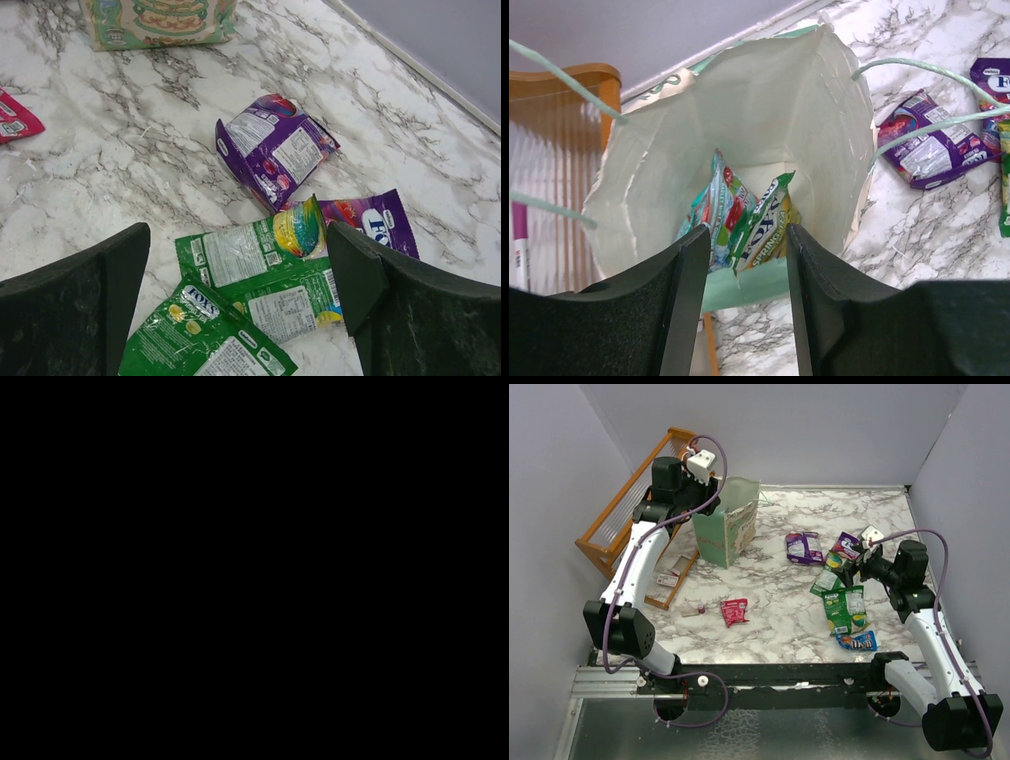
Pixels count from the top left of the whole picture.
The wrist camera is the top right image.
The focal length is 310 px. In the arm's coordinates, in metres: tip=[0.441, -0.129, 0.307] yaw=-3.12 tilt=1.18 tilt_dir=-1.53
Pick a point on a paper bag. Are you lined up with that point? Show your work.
Paper bag: pixel (768, 101)
Spot straight below the gripper: (760, 261)
Error right in the image ≈ 0.011 m
Error up in the image ≈ 0.150 m
Image right, in the arm's axes = (cos(yaw), sin(yaw)) = (cos(-3.12), sin(-3.12)) = (-1.000, -0.022)
Image up, in the arm's axes = (-sin(yaw), cos(yaw)) = (0.022, -1.000)
Move = error right × image right + error up × image up = 0.011 × (-1.000, -0.022) + 0.150 × (0.022, -1.000) = (-0.008, -0.150) m
New position = tip + move = (0.441, -0.129) + (-0.008, -0.150) = (0.433, -0.279) m
Length of the move = √((-0.008)² + (-0.150)²) = 0.150 m
Lined up (within 0.02 m)? 0.150 ≥ 0.02, so no
